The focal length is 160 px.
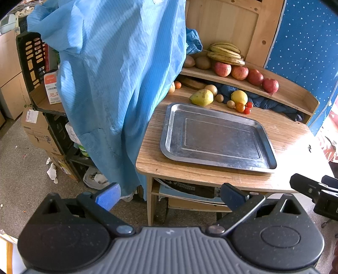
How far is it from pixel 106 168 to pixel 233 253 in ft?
1.86

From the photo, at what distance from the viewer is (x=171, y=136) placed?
0.35 meters

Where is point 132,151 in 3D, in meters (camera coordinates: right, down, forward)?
(-0.111, 0.023, 0.466)

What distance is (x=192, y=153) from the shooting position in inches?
12.85

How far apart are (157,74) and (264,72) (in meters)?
0.45

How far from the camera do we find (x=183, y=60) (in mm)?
440

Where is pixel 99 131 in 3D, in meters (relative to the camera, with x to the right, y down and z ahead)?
(-0.212, -0.039, 0.440)

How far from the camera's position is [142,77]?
363 millimetres

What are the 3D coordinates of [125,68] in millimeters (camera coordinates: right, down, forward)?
(-93, -158, 291)

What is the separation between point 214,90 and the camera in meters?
0.49

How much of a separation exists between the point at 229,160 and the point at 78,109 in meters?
0.41

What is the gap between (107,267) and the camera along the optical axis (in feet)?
0.12

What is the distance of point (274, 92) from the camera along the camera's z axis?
0.48 m

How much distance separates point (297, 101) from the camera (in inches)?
20.00

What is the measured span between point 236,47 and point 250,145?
15.08 inches

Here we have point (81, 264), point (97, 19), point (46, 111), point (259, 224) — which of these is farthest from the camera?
point (46, 111)

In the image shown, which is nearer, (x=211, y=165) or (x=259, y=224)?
(x=259, y=224)

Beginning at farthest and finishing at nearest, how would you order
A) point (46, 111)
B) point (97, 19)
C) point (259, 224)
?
1. point (46, 111)
2. point (97, 19)
3. point (259, 224)

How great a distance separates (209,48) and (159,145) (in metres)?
0.42

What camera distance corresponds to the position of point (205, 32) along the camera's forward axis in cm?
46.3

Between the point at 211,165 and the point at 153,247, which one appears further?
the point at 211,165

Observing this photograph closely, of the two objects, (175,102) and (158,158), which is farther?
(175,102)

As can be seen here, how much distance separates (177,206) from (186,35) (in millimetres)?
590
